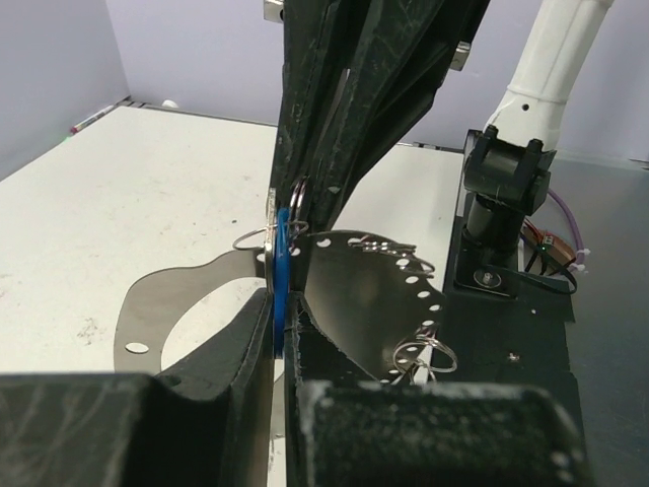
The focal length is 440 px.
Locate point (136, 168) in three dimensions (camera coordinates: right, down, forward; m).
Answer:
(-0.315, -0.125, 0.716)

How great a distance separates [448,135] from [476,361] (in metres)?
0.496

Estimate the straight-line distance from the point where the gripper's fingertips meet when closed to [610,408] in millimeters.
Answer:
396

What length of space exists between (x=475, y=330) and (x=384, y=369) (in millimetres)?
332

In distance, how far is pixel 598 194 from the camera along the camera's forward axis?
0.673 m

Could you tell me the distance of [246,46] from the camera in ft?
2.719

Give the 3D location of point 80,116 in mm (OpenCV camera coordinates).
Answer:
(-499, -261, 865)

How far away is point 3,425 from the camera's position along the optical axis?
3.0cm

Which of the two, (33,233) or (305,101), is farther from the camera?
(33,233)

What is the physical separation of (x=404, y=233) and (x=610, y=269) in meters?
0.248

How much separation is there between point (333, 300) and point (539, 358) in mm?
369

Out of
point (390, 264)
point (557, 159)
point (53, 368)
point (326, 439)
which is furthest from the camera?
point (557, 159)

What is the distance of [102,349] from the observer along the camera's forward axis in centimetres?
43.8

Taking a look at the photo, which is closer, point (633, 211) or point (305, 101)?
point (305, 101)

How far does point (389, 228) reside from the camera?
0.600 metres

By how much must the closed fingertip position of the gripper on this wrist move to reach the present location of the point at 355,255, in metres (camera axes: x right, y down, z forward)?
(0.025, -0.015, 0.001)

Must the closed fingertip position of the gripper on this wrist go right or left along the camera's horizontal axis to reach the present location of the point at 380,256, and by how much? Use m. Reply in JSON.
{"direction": "right", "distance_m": 0.034}

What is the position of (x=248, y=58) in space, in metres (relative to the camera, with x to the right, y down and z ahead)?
(-0.147, -0.357, 0.842)

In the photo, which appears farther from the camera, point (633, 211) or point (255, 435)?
point (633, 211)

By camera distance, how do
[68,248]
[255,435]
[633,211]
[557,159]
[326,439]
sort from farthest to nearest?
[557,159]
[633,211]
[68,248]
[255,435]
[326,439]

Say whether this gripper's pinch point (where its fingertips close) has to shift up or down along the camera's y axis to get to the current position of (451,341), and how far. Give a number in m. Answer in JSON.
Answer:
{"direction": "down", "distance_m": 0.081}

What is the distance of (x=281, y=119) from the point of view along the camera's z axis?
0.413ft

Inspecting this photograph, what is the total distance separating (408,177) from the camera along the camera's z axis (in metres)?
0.704

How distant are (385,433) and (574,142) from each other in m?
0.859

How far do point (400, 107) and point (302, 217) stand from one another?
5.8 centimetres

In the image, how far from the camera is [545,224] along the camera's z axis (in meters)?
0.616

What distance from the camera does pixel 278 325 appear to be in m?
0.127
